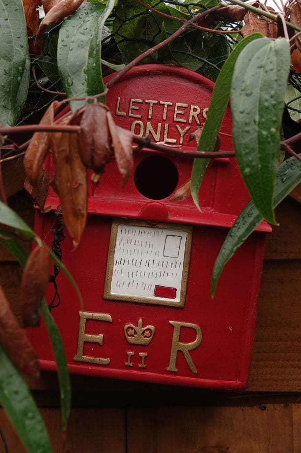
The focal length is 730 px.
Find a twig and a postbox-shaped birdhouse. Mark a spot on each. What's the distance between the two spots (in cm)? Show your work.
Twig: at (160, 44), depth ≈ 55.5 cm
Postbox-shaped birdhouse: at (159, 252), depth ≈ 55.4 cm
Offset across the image ≈ 15.9 cm
Depth offset = 55.5 − 55.4 = 0.1 cm
Total distance = √(offset across the image² + depth offset²) = √(15.9² + 0.1²) = 15.9 cm
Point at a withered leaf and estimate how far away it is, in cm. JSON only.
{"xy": [70, 182], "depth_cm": 44.0}
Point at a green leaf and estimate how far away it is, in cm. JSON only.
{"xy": [259, 117], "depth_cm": 42.2}
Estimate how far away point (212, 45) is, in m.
0.609
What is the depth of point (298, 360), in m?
0.673
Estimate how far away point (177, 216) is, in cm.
54.9
